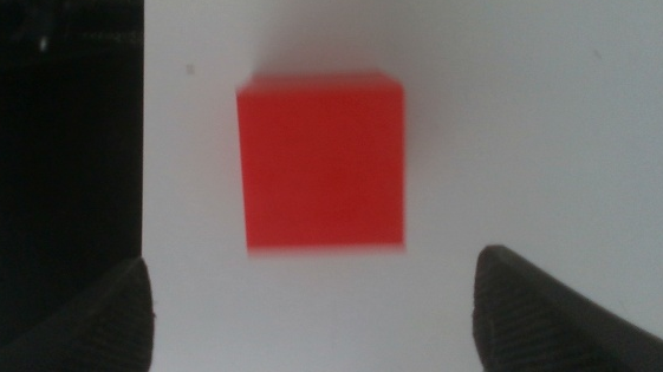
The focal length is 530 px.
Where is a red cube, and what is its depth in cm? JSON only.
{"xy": [323, 164], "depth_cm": 16.1}
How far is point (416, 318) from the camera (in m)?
0.235
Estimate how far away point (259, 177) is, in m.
0.162
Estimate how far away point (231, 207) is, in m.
0.227
